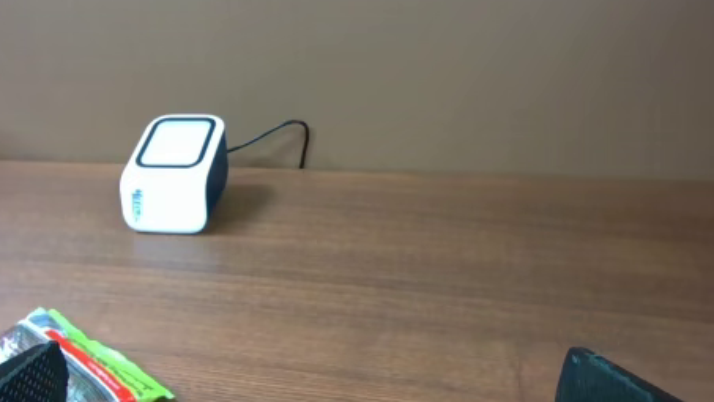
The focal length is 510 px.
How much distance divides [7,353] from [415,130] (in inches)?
17.94

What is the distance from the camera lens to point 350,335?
0.376 m

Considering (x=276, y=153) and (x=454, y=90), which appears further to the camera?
(x=276, y=153)

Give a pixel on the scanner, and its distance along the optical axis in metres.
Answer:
(175,172), 0.484 metres

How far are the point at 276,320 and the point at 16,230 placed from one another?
0.323 meters

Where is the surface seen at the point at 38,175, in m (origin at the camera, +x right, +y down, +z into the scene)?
(-0.414, -0.032, 0.628)

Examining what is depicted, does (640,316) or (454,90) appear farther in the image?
(454,90)

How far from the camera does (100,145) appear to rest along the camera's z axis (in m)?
0.661

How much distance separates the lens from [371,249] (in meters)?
0.478

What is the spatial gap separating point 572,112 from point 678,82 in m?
0.104

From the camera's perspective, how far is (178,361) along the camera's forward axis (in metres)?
0.348

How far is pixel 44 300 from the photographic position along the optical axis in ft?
1.332

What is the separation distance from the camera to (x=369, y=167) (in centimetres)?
63.8

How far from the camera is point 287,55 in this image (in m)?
0.580

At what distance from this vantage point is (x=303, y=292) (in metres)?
0.421

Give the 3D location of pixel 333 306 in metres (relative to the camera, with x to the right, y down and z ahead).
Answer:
(-0.019, 0.083, 0.405)

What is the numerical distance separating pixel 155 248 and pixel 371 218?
21.6 centimetres

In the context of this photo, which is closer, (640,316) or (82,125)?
(640,316)
